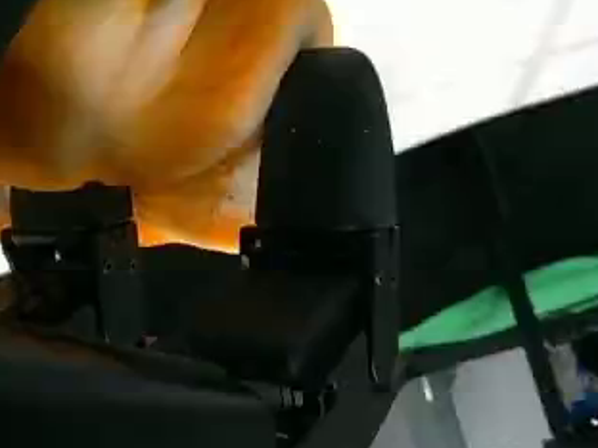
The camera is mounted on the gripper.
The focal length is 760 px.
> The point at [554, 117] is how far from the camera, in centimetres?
85.9 cm
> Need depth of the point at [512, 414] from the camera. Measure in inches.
68.3 in
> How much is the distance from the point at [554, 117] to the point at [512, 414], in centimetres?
105.8 cm
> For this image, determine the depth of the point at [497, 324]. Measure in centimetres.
92.6 cm
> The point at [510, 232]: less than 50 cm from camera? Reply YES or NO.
NO
